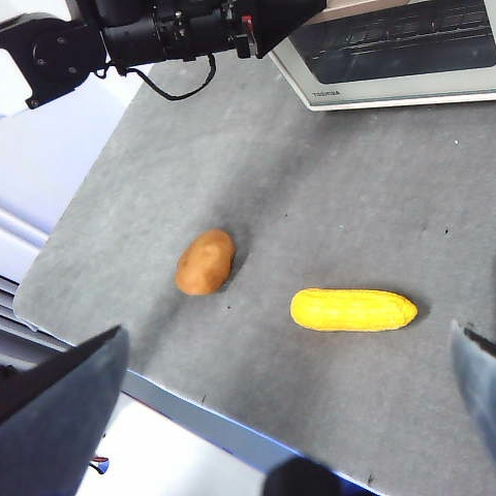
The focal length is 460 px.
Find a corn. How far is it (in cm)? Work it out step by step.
Position in the image: (315, 309)
Edge pixels: (290, 308), (416, 311)
Apparent size = sqrt((416 - 290)^2 + (311 - 308)^2) = 126 px
Physical size: about 12.9 cm
Distance from the camera = focal length * physical size / apparent size = 460 * 12.9 / 126 = 47.1 cm
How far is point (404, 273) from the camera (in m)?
0.482
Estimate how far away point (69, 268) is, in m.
0.819
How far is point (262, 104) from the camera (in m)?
0.752
